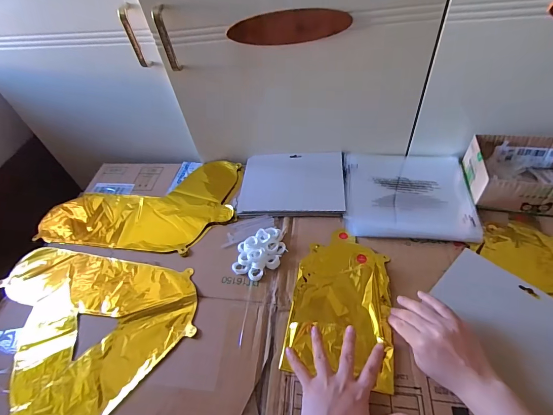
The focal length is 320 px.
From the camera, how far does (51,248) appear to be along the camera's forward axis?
62.8 centimetres

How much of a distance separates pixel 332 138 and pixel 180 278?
1.423ft

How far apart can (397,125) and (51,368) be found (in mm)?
748

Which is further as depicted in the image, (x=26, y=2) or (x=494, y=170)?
(x=26, y=2)

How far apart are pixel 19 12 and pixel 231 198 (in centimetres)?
93.4

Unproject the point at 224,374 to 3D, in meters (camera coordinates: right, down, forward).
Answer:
(-0.073, 0.234, 0.440)

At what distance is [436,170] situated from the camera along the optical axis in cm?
67.1

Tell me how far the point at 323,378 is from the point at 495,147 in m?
0.521

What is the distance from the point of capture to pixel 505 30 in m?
0.560

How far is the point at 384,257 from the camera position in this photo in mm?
528

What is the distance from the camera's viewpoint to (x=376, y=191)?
1.986 ft

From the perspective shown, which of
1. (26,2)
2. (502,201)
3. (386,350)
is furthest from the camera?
(26,2)

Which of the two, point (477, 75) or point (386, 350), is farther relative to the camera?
point (477, 75)

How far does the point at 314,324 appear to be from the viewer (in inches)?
18.38

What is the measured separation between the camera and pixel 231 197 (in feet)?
2.150

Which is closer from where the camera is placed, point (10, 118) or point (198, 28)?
point (198, 28)

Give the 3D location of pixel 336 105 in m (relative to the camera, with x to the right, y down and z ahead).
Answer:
(0.126, -0.215, 0.669)

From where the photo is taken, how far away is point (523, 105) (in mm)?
621

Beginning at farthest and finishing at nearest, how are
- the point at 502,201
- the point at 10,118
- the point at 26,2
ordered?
the point at 10,118 → the point at 26,2 → the point at 502,201

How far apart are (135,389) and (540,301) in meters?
0.585

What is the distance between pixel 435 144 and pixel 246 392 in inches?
23.32

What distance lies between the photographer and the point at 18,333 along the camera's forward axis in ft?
1.673

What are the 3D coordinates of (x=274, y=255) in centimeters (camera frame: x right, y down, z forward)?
(-0.4, 8.2, 54.2)
